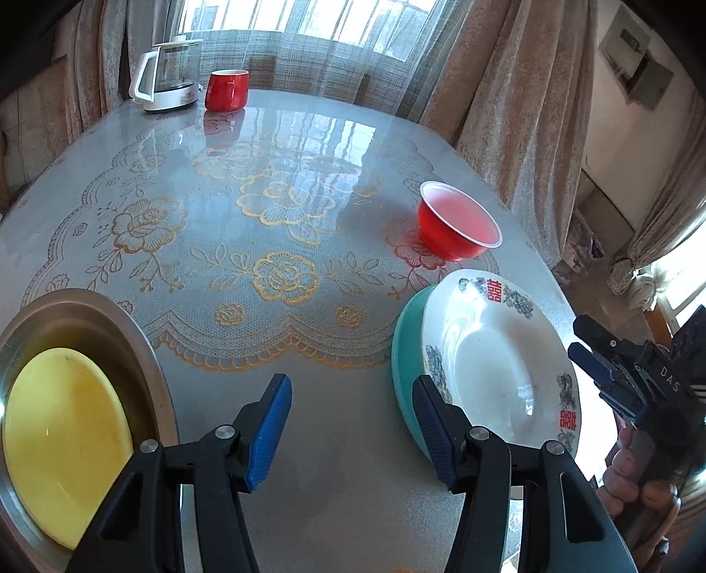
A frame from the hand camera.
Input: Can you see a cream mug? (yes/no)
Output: No
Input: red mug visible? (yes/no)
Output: Yes
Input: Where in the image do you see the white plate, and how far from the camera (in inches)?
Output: 494,370, 8.5 inches
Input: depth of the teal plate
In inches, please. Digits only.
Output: 8.0
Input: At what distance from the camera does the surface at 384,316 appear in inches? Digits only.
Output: 9.1
